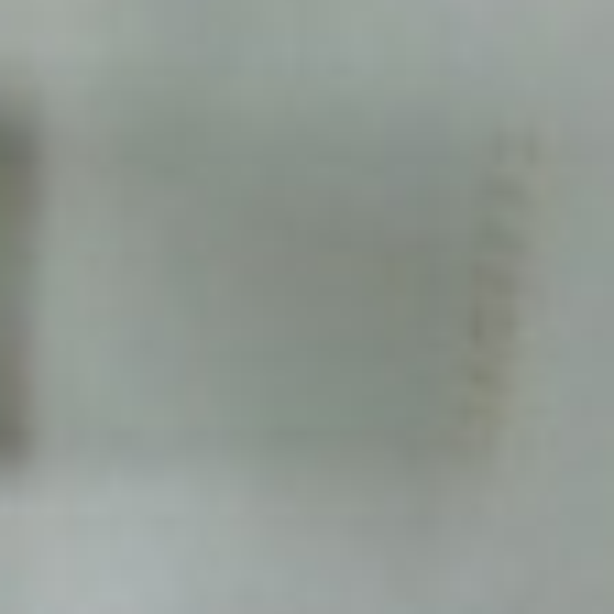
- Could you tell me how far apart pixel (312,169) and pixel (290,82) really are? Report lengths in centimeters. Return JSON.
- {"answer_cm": 1.0}
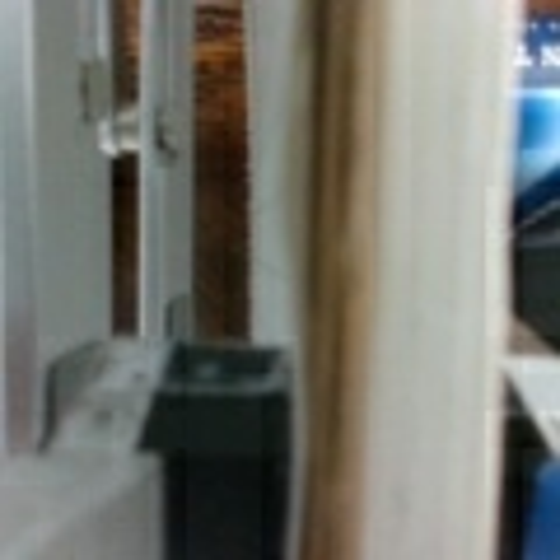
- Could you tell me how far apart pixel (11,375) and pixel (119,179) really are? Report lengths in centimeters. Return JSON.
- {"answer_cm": 28.2}
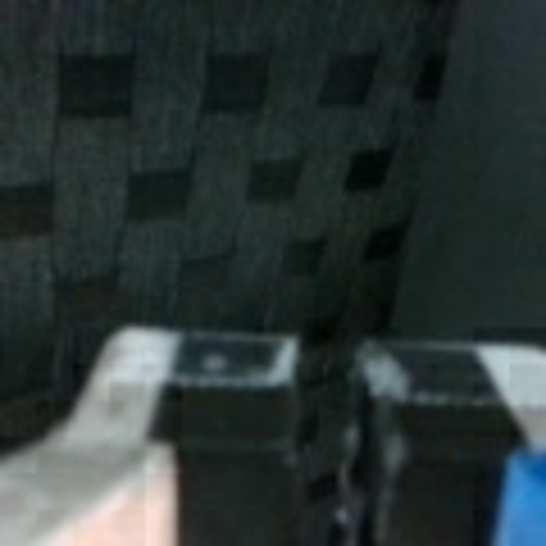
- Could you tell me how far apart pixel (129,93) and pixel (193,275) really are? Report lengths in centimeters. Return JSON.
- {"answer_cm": 12.3}
